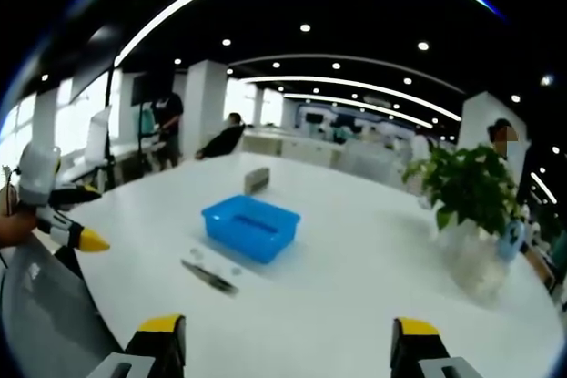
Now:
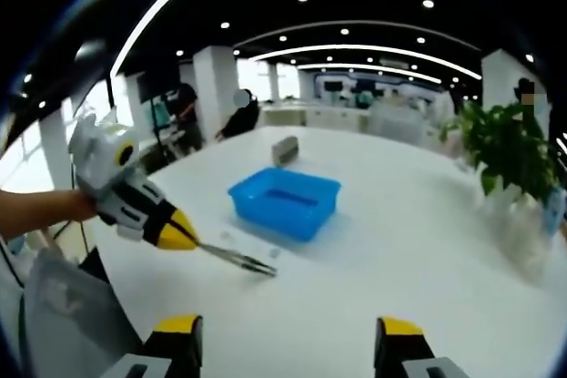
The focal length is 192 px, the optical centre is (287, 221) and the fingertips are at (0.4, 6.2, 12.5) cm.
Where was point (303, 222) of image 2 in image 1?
[264, 247]
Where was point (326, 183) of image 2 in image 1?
[288, 214]
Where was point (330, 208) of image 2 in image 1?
[290, 236]
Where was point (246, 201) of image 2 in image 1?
[215, 223]
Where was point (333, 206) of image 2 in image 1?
[292, 235]
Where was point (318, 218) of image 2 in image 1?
[278, 244]
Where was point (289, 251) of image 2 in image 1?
[250, 271]
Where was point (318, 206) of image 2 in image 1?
[279, 234]
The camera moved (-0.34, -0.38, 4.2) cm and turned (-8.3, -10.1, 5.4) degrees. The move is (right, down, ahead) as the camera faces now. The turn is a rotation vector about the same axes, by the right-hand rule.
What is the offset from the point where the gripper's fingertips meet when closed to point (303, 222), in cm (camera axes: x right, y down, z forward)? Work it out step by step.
Match in image 1: (264, 247)
Lens distortion: small
Corrected for the turn = (264, 247) rotated by (8.3, 10.1, -5.4) degrees = (299, 219)
Disparity in x = 299 − 303 = -4 px, too small to triangulate
Depth ≈ 26.8 cm
Right of the camera = (x − centre x) × depth ÷ focal length = (303 − 287) × 26.8 ÷ 192 = 2.2 cm
Down from the camera = (y − centre y) × depth ÷ focal length = (222 − 221) × 26.8 ÷ 192 = 0.1 cm
From the fingertips = (right, down, depth) − fingertips = (2.2, 0.1, 26.8) − (0.4, 6.2, 12.5) = (1.8, -6.1, 14.3) cm
Between the fingers? no
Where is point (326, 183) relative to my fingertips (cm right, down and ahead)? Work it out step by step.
Match in image 1: (288, 214)
Lens distortion: small
Corrected for the turn = (288, 214) rotated by (8.3, 10.1, -5.4) degrees = (321, 184)
Disparity in x = 321 − 326 = -5 px, too small to triangulate
Depth ≈ 33.6 cm
Right of the camera ≈ 6.9 cm
Down from the camera ≈ -6.9 cm
From the fingertips = (right, down, depth) − fingertips = (6.9, -6.9, 33.6) − (0.4, 6.2, 12.5) = (6.5, -13.1, 21.1) cm
Between the fingers? no
